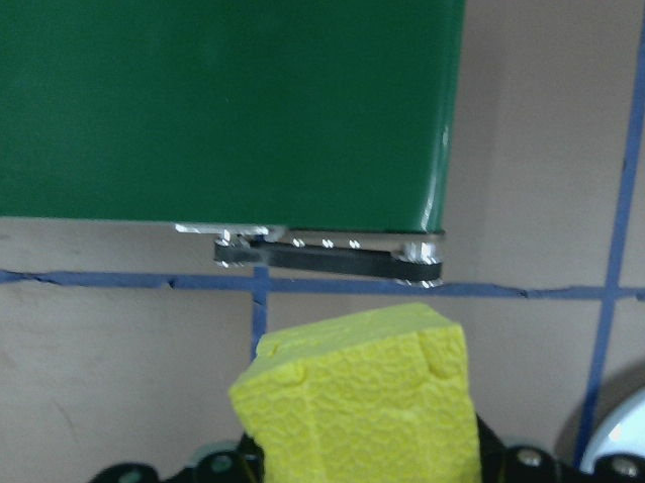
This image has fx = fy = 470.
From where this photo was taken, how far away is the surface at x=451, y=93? 21.9 centimeters.
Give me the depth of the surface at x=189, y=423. 32.2 centimeters.
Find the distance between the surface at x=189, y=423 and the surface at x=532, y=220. 26.9 centimeters.
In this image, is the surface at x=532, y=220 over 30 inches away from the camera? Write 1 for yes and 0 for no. 0
